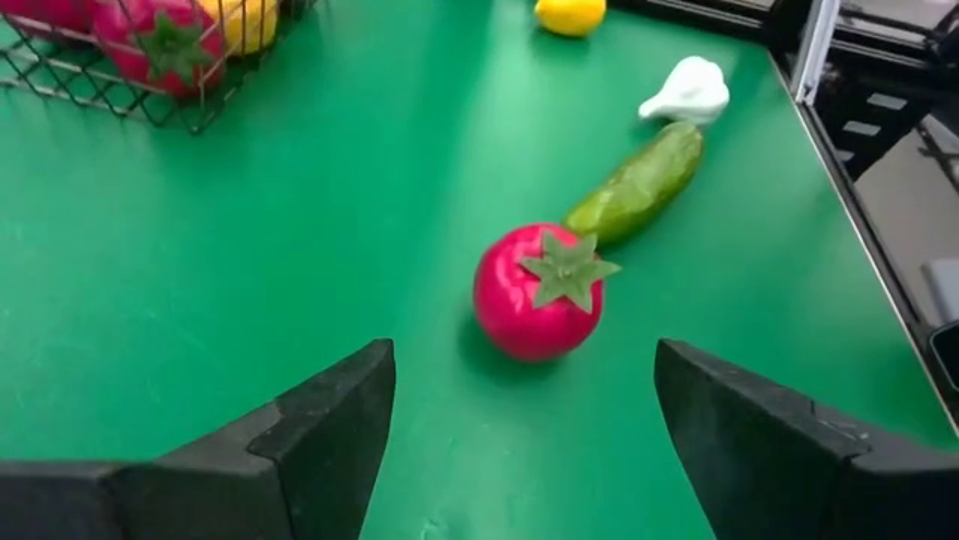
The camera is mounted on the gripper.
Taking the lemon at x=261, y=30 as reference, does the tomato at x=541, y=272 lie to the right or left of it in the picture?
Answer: right
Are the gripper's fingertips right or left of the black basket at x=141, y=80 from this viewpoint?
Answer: right
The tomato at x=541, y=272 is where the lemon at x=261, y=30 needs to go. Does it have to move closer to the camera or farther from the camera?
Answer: closer
